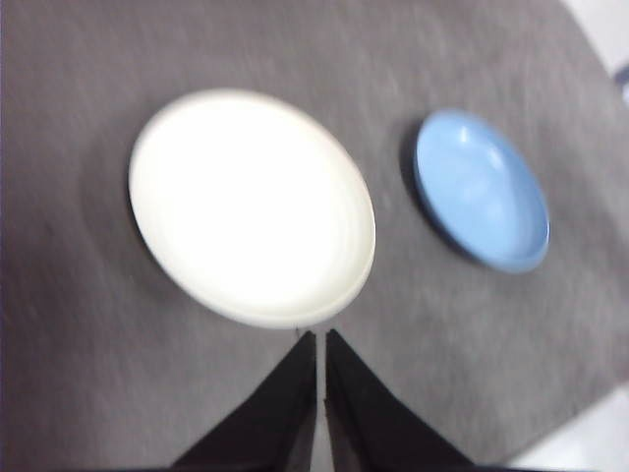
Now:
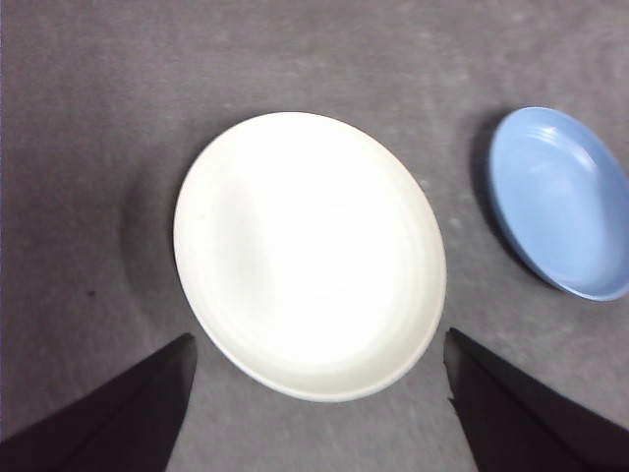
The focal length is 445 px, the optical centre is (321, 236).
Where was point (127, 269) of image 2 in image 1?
[84, 212]
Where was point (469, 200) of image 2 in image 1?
[399, 187]
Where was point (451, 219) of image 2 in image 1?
[383, 200]
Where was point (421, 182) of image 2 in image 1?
[356, 168]
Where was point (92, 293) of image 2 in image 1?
[51, 229]
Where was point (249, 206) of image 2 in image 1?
[199, 170]
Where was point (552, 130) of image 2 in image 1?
[472, 136]
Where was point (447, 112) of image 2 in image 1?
[380, 116]
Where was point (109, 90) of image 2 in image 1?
[77, 68]
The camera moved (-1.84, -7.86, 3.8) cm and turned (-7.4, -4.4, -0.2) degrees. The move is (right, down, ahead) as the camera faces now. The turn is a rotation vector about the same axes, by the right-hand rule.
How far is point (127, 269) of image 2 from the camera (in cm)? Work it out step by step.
In image 1: (84, 212)
Lens distortion: small
Without the rotation = (84, 212) rotated by (7.4, 4.4, 0.2) degrees = (123, 155)
Disparity in y = 155 − 269 = -114 px
Pixels from centre = 155 − 236 = -81 px
Depth = (focal length × move down − pixels from centre × move ahead) / disparity = (445 × (-7.86) − (-81) × 3.8) / (-114) = (-3497.7 − (-307.8)) / (-114) = -3189.9 / (-114) = 28.0 cm
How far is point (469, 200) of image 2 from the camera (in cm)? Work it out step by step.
In image 1: (399, 187)
Lens distortion: small
Without the rotation = (399, 187) rotated by (7.4, 4.4, 0.2) degrees = (437, 127)
Disparity in y = 127 − 200 = -73 px
Pixels from centre = 127 − 236 = -109 px
Depth = (focal length × move down − pixels from centre × move ahead) / disparity = (445 × (-7.86) − (-109) × 3.8) / (-73) = (-3497.7 − (-414.2)) / (-73) = -3083.5 / (-73) = 42.2 cm
